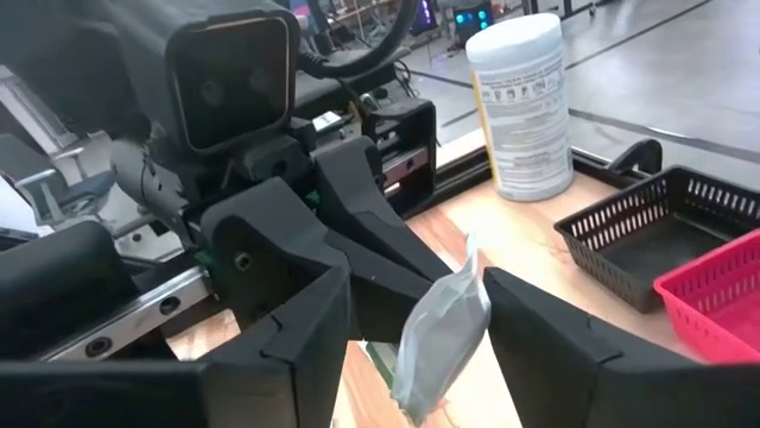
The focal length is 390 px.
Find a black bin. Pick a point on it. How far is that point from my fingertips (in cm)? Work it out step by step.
Where the fingertips would meet: pixel (418, 281), depth ≈ 10.9 cm
Black bin: pixel (647, 230), depth ≈ 41.0 cm
Forward = object depth - fingertip depth = 41.0 - 10.9 = 30.1 cm
Right of the fingertips ≈ 27.5 cm
Down from the fingertips ≈ -0.3 cm
Straight-line distance = sqrt(forward^2 + right^2 + down^2) = sqrt(30.1^2 + 27.5^2 + (-0.3)^2) = 40.8 cm
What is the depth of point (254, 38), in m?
0.128
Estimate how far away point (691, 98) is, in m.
2.196
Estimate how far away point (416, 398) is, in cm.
8.1
